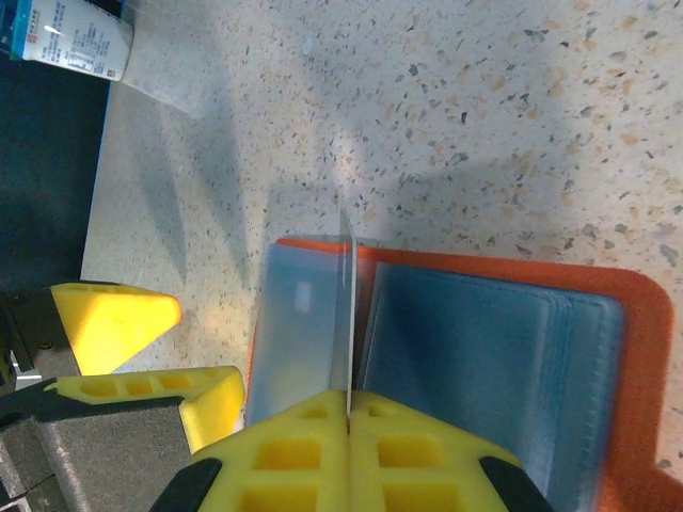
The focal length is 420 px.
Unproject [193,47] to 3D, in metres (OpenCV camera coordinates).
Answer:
(-0.110, -0.156, 0.304)

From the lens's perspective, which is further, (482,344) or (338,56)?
(338,56)

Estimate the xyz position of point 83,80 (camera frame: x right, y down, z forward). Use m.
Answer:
(-0.359, -0.249, 0.572)

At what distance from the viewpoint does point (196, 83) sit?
28.9 centimetres

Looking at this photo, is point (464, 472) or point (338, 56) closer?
point (464, 472)

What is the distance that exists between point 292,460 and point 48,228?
0.636 m

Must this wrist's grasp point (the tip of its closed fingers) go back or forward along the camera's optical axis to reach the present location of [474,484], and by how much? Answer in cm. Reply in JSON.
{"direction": "back", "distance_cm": 3.6}

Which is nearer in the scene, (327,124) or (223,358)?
(327,124)

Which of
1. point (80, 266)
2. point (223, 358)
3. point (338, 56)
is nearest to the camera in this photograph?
point (338, 56)

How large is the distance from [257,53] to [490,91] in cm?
15.4

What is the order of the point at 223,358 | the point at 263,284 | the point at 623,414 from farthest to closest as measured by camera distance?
the point at 223,358 → the point at 263,284 → the point at 623,414

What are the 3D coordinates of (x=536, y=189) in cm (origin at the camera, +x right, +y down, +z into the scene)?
(4.7, -1.7, 10.1)

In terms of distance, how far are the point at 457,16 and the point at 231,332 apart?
0.542 ft

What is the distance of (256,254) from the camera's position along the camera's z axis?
0.199 m

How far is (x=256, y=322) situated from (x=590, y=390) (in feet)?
0.458

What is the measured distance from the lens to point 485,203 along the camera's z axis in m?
0.111

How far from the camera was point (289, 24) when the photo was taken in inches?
7.94

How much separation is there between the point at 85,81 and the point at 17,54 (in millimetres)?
168

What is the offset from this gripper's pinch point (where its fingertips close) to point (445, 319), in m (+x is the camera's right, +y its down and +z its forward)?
(0.026, -0.019, 0.017)

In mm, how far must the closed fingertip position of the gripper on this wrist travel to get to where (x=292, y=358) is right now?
75

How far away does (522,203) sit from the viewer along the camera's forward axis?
0.103 m

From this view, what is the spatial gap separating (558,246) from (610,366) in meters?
0.028

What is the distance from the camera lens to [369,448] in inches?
2.63

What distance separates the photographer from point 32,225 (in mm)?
554

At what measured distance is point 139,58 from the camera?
1.421 ft

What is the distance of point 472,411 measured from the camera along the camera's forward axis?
10.1 centimetres

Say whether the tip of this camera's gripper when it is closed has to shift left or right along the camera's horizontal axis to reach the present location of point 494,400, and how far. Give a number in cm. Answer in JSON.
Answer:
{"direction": "right", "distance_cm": 3.4}
